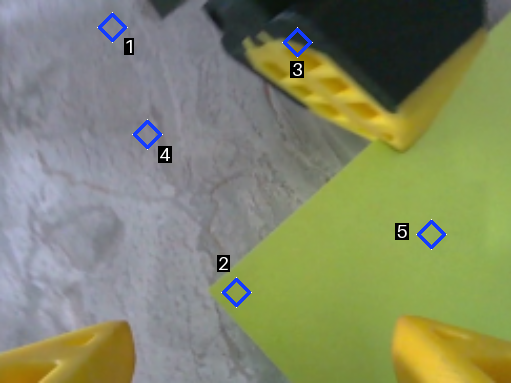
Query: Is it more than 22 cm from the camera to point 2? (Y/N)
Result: N
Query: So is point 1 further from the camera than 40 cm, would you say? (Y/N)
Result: N
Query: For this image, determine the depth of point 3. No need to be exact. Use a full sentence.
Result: The distance between the lens and point 3 is 9 cm.
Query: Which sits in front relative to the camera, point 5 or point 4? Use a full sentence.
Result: Between point 5 and point 4, the lens is nearest to point 5.
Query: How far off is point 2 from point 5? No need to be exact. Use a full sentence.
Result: The straight-line distance between point 5 and point 2 is 7 cm.
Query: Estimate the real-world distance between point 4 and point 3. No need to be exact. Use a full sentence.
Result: Measured in 3D, the distance from point 4 to point 3 is 12 cm.
